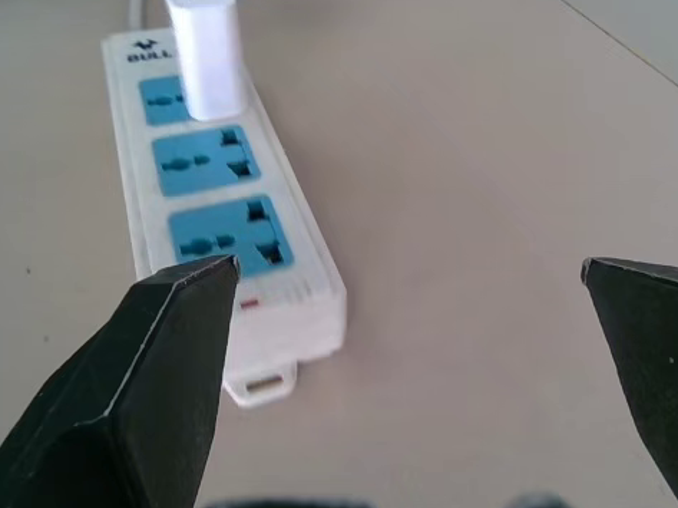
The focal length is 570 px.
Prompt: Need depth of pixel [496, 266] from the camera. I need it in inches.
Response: Close to 9.0 in.

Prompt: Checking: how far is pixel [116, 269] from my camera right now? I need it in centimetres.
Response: About 22.5 cm from the camera.

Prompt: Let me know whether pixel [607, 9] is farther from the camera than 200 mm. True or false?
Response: true

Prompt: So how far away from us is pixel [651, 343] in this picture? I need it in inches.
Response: Maybe 3.2 in.

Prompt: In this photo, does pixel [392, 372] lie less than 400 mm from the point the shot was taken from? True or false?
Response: true

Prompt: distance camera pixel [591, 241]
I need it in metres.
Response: Roughly 0.240 m from the viewpoint.

